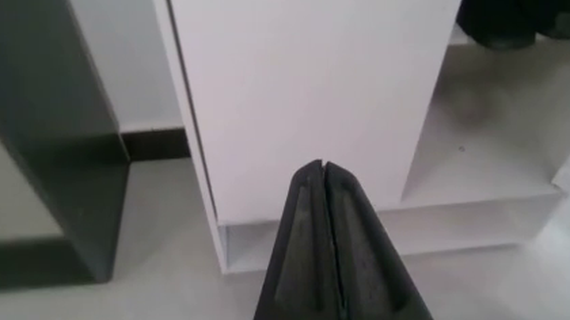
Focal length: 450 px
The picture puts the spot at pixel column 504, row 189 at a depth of 22.8 in.
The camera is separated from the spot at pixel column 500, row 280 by 25.1 in.
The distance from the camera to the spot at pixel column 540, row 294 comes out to 24.5 in.
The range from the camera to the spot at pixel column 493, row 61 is 27.7 in.
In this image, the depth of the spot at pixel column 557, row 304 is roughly 24.2 in.
